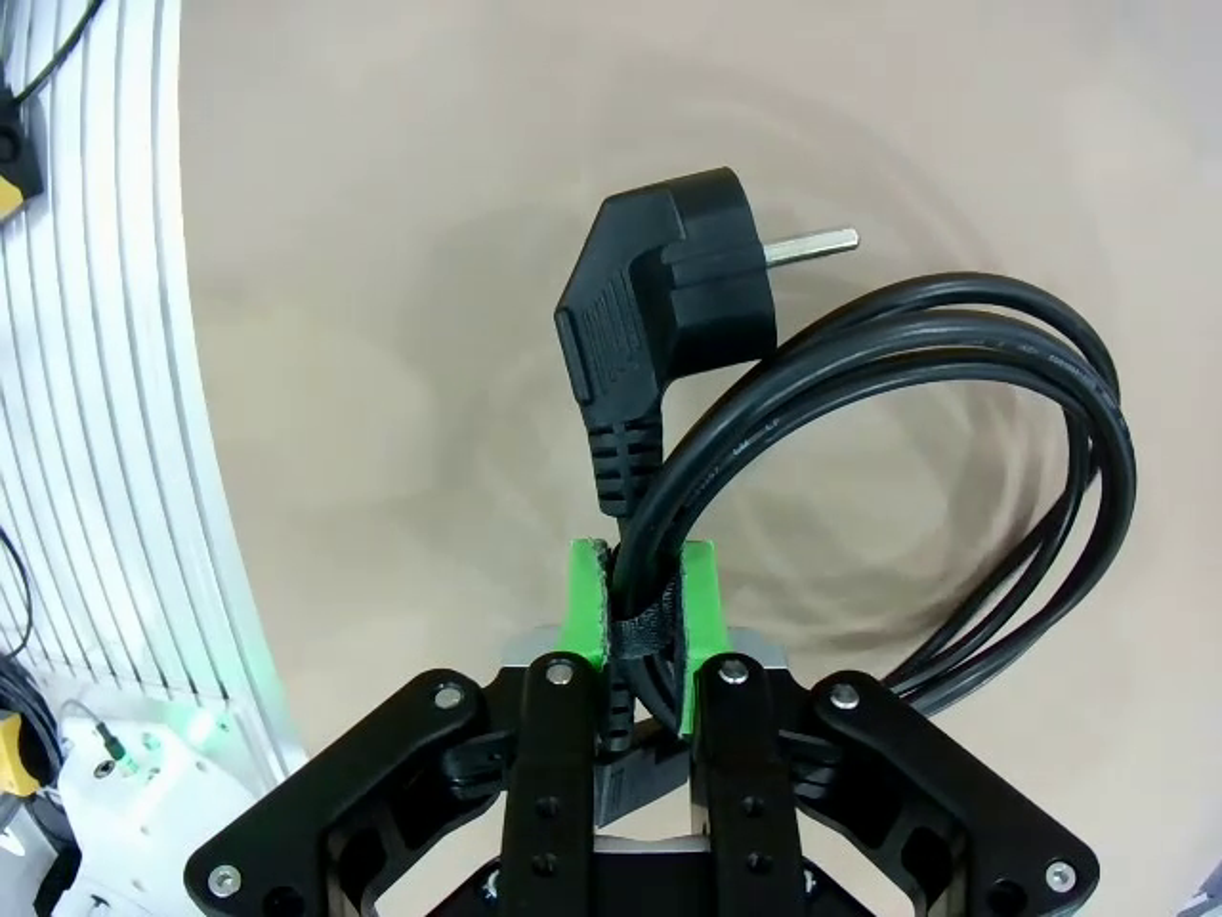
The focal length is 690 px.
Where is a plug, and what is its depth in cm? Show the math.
Position in the image: (669, 295)
Endpoints: (581, 255), (722, 366)
Size in the image = sqrt((722 - 581)^2 + (366 - 255)^2) = 179 px
Actual size ≈ 3.2 cm
Depth = focal length * actual size / size in the image = 690 * 3.2 / 179 = 12.3 cm
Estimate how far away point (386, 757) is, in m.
0.09
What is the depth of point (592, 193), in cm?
16.7
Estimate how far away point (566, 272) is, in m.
0.17
